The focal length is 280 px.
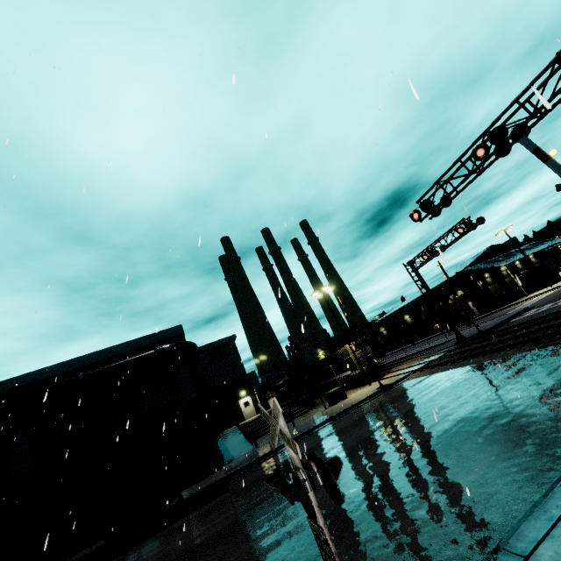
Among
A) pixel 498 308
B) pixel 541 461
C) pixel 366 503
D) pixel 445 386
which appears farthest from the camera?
pixel 498 308

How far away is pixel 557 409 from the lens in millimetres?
6906

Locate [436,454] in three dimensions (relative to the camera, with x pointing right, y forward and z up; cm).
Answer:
(419, 750, -465)

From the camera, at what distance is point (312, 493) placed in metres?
2.86

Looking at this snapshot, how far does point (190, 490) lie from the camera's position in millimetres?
16469

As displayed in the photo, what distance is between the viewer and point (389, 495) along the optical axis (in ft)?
21.7

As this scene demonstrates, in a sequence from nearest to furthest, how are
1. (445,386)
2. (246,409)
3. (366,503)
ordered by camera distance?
(366,503) → (445,386) → (246,409)

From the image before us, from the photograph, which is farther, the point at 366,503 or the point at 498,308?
the point at 498,308

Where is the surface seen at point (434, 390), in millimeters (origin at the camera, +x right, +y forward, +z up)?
(7811, 14242, -5586)

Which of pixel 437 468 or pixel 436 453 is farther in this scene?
pixel 436 453

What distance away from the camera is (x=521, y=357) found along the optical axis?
12.8m

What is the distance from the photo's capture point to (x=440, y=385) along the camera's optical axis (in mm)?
14727

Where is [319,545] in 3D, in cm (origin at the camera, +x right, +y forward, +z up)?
(39, 283, -268)

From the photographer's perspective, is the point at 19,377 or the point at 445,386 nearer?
the point at 445,386

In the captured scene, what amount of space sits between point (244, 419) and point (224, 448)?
10865 mm

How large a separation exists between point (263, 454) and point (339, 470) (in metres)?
16.7

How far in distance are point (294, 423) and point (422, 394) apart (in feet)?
42.1

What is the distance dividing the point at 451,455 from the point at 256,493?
789cm

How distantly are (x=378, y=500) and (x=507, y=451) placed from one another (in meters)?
3.07

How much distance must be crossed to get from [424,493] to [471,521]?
1.46 meters

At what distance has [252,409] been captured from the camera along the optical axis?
34.7m

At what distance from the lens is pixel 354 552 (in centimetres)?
525

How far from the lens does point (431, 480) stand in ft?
21.0
